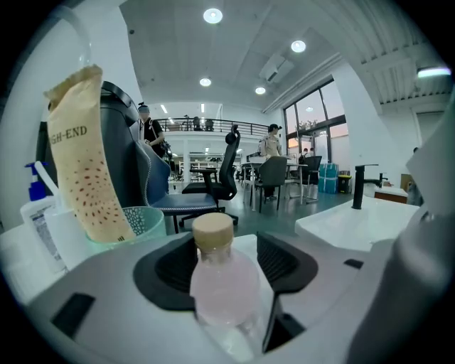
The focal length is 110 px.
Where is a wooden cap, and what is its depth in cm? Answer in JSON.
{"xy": [212, 229], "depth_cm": 6.9}
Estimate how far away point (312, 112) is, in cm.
339.7
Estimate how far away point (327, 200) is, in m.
1.803
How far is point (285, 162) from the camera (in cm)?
132.5
